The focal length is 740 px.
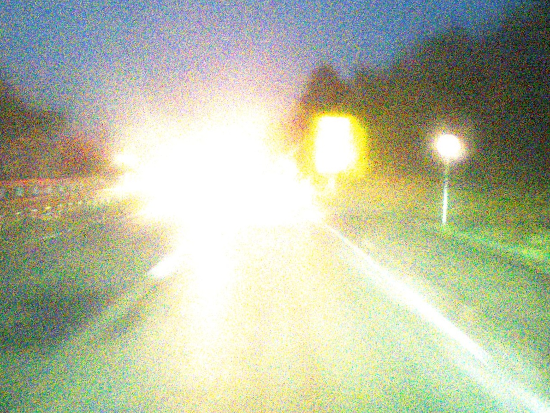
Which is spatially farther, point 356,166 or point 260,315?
point 356,166

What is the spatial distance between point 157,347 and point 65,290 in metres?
3.37

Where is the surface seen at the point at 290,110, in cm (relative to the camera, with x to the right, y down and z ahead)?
(117, -694, 5607)

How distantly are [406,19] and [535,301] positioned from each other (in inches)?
599

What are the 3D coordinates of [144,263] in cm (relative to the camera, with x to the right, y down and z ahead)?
(-218, 91, 1262)

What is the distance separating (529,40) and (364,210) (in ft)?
107

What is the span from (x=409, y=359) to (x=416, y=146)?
16.7m

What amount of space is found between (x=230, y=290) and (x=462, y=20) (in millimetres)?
14854

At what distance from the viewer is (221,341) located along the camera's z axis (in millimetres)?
6874

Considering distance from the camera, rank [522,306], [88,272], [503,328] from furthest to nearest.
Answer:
[88,272] → [522,306] → [503,328]

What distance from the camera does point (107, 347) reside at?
21.8ft

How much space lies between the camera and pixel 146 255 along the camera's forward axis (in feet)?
45.4

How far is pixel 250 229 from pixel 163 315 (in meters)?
11.1

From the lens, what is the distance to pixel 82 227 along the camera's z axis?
68.5 ft

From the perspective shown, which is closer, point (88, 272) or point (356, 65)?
point (88, 272)

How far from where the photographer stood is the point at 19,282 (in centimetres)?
1057

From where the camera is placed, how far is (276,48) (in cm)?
5540

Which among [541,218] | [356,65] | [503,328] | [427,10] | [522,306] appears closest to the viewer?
[503,328]

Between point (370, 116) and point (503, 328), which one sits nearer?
point (503, 328)

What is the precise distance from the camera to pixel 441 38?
865 inches

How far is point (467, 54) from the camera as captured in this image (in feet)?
71.9

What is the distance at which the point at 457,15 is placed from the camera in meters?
21.7

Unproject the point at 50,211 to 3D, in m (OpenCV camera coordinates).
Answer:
(-6.16, 0.12, 20.57)
